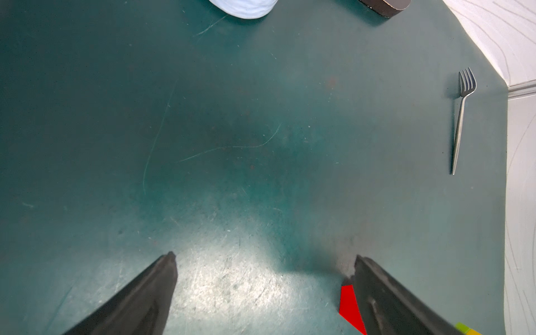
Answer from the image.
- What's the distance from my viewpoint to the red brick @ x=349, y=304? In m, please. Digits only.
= 0.224
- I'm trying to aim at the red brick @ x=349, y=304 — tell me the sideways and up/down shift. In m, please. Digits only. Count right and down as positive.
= (0.100, 0.155)
